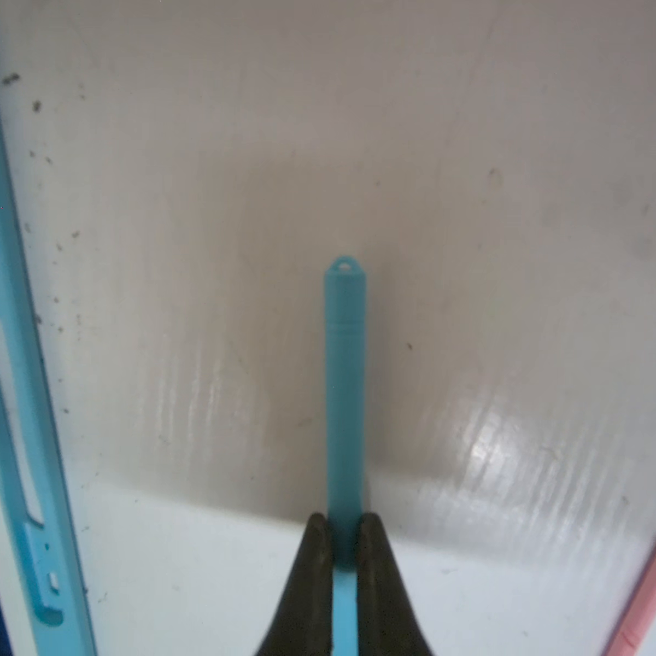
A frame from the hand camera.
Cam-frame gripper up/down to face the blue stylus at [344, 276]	up
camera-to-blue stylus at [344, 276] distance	7.6 cm
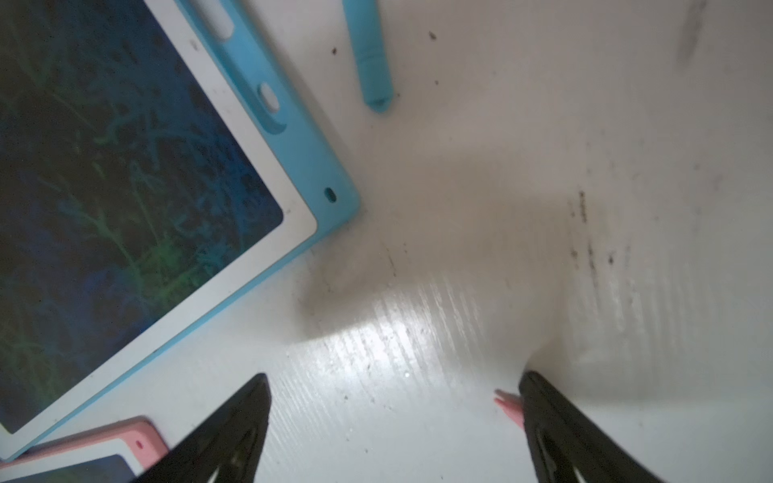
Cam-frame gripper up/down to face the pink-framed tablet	down
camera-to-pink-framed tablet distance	14.6 cm
